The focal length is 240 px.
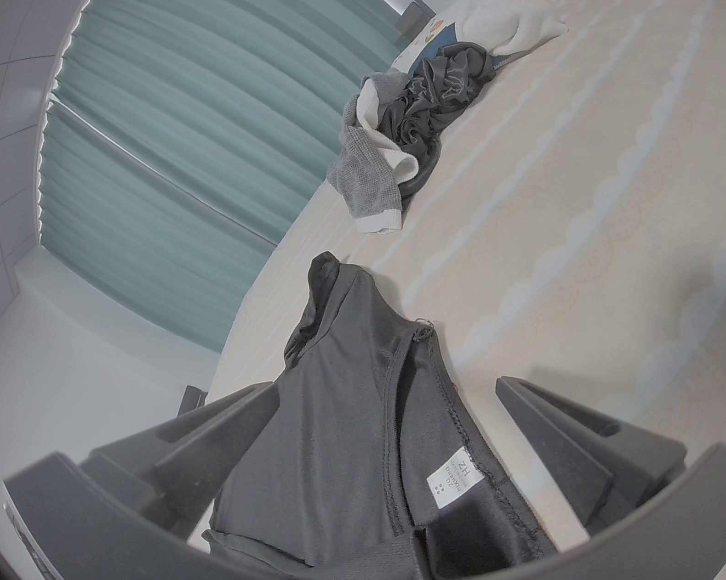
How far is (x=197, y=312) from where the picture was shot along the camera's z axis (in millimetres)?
2047

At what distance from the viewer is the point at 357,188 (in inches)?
11.97

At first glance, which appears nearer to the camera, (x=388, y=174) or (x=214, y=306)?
(x=388, y=174)

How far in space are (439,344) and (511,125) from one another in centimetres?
22.3

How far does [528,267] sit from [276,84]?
5.317 ft

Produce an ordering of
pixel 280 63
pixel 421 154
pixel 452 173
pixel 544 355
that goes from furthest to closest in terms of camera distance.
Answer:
pixel 280 63 → pixel 421 154 → pixel 452 173 → pixel 544 355

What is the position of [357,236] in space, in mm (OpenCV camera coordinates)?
(-8, -81, 359)

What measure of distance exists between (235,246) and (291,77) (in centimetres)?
122.8

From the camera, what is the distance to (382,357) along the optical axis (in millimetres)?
169

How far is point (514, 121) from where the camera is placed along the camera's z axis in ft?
0.579

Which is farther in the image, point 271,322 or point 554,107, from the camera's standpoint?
point 271,322

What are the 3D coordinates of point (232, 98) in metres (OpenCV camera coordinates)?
(-0.801, -1.103, 1.055)

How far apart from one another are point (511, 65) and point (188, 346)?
10.044 ft

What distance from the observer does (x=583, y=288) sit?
90 mm

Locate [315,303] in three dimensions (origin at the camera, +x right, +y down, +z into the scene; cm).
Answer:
(-6.4, 1.9, 32.0)

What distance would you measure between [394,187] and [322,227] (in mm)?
351

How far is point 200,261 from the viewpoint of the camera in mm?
1715

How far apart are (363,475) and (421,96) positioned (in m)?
0.427

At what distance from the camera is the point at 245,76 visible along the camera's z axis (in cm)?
98.7

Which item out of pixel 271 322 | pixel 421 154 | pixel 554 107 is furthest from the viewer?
pixel 271 322

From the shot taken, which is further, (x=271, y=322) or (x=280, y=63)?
(x=280, y=63)

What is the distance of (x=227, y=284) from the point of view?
1902mm

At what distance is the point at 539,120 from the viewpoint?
149 mm
